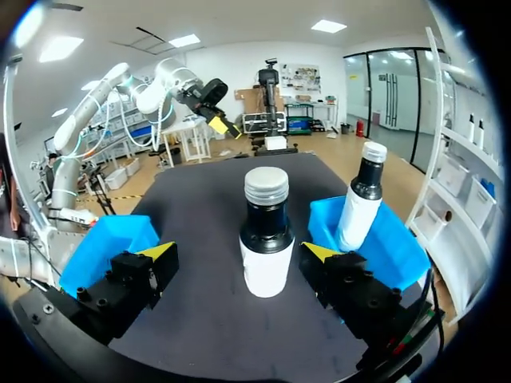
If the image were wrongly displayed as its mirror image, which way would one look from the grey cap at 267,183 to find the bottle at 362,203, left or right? left
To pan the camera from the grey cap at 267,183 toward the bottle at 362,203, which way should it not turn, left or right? left
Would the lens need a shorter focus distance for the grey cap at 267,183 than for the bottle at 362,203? yes
